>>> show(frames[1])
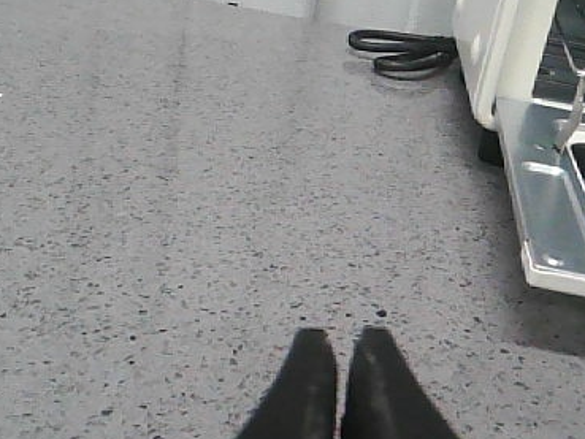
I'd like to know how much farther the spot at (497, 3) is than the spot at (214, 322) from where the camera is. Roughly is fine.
113mm.
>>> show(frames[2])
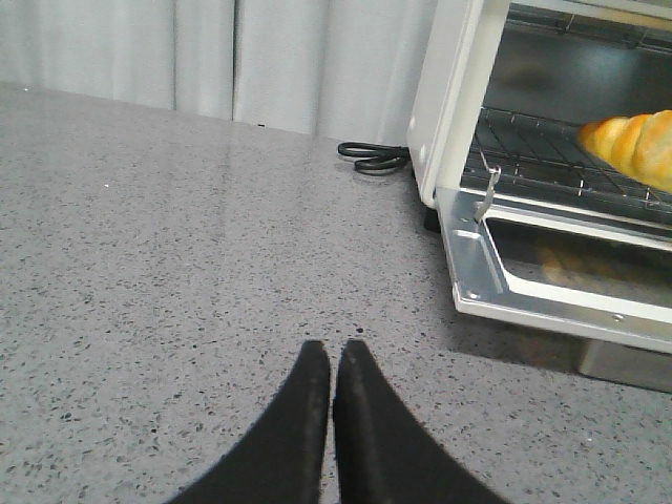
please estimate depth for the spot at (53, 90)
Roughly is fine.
634mm.
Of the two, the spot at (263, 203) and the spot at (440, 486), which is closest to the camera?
The spot at (440, 486).
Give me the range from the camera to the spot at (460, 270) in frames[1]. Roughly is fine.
319mm.
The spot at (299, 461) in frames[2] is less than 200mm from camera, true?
Yes.
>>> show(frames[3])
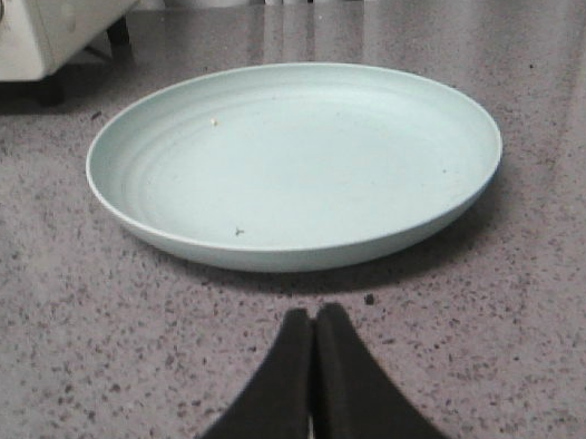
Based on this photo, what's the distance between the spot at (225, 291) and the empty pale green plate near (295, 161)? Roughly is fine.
100mm.
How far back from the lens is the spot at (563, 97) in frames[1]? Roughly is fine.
393mm.
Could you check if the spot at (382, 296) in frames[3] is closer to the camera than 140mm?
No.
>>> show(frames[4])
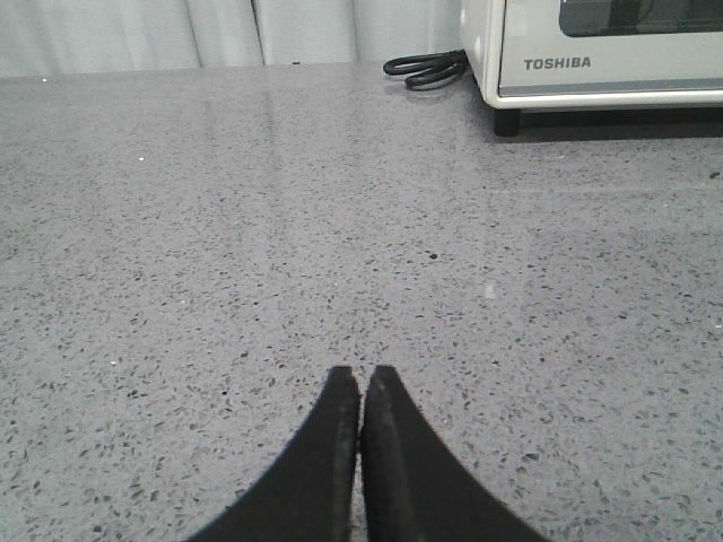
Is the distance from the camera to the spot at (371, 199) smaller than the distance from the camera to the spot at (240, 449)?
No.
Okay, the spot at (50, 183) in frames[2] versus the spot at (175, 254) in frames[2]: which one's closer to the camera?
The spot at (175, 254) in frames[2].
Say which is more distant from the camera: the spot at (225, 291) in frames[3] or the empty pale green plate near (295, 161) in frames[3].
The empty pale green plate near (295, 161) in frames[3].
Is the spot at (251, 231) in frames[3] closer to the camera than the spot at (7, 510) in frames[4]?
No.
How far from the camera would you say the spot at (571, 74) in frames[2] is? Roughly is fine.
532mm.
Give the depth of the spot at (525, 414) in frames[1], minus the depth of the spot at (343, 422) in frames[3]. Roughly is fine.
174mm.
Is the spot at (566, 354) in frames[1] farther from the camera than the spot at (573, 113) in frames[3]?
No.
